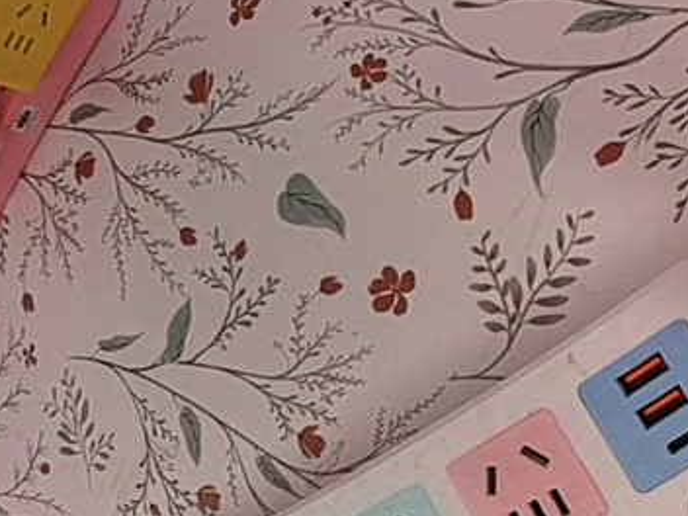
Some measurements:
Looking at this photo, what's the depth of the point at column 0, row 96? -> Roughly 29.6cm
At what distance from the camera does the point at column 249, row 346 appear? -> Roughly 24.5cm
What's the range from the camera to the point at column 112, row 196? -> Roughly 29.1cm
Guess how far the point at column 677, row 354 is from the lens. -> Roughly 15.0cm
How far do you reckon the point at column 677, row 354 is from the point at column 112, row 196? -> Roughly 24.1cm
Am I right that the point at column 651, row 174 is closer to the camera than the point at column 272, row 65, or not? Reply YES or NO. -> YES
